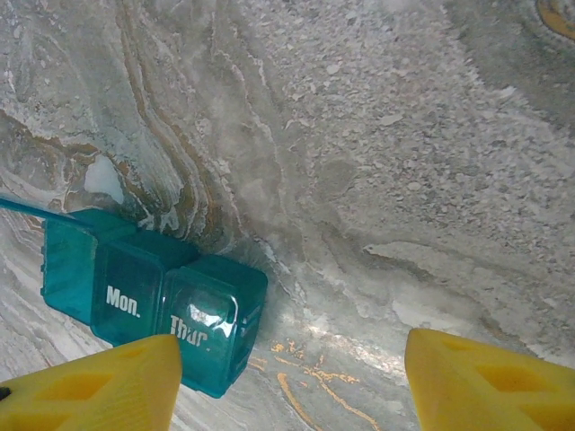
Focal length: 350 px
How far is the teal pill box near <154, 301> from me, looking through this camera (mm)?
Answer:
114 millimetres
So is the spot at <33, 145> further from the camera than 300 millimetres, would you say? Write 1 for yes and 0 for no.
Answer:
0
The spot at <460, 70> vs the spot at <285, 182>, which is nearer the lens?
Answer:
The spot at <460, 70>
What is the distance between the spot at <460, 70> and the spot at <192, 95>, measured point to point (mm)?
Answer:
85 millimetres
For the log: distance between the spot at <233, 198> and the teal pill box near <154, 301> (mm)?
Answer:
43 millimetres
